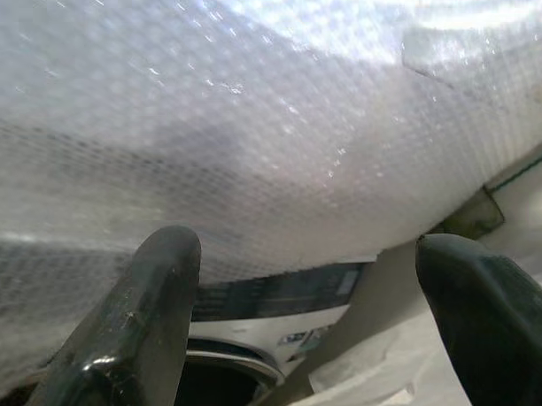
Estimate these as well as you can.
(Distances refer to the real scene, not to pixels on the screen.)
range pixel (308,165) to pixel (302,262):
5.2 inches
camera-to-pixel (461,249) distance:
3.2 inches
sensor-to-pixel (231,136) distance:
8.4 inches
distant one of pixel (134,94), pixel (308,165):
pixel (308,165)
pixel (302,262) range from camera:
13.5 inches
